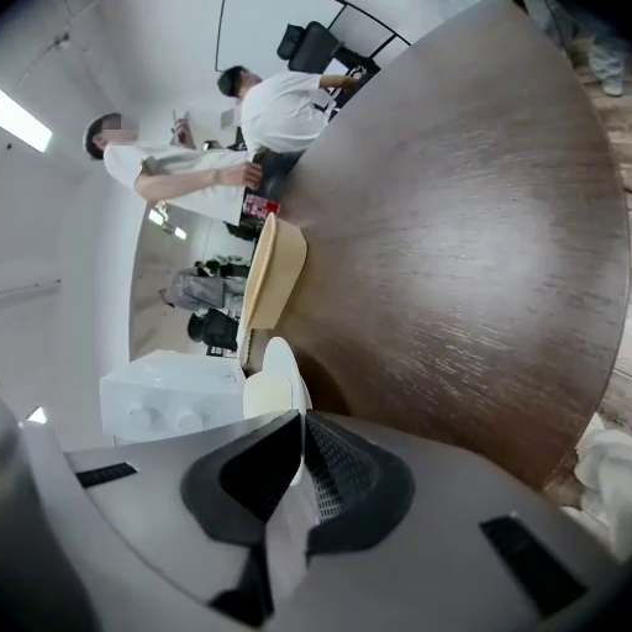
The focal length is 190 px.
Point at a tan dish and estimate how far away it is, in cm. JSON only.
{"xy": [282, 248], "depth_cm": 20.0}
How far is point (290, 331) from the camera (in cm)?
22.2
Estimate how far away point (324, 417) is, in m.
0.093
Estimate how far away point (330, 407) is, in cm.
13.3
